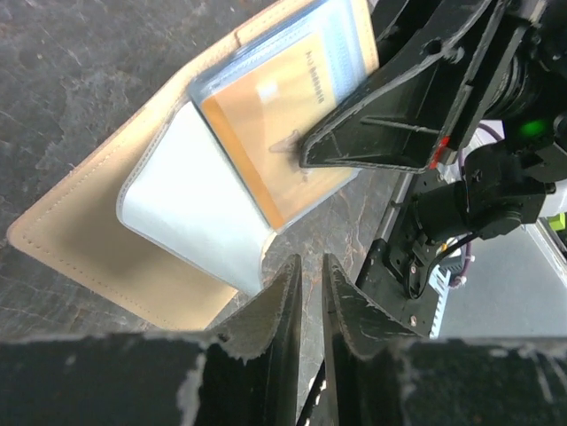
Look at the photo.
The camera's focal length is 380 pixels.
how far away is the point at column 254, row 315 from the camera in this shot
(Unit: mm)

That's 88 millimeters.

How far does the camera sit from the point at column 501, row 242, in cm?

60.9 centimeters from the camera.

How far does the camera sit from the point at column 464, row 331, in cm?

The camera is 46.4 centimeters from the point at column 464, row 331.

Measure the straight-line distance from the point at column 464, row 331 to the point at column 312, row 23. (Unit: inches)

Just about 17.5 inches.

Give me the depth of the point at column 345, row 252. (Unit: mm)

374 millimeters from the camera.

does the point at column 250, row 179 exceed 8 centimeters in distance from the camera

yes

